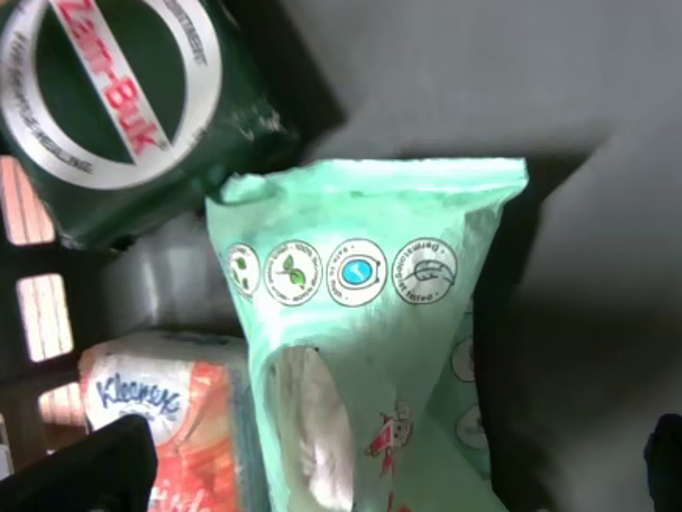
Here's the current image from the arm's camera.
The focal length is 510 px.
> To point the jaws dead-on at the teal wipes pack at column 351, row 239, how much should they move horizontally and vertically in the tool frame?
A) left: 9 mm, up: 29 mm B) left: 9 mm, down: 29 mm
A)
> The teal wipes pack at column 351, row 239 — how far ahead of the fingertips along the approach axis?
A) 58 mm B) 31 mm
B)
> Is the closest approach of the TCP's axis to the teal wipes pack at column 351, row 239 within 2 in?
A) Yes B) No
A)
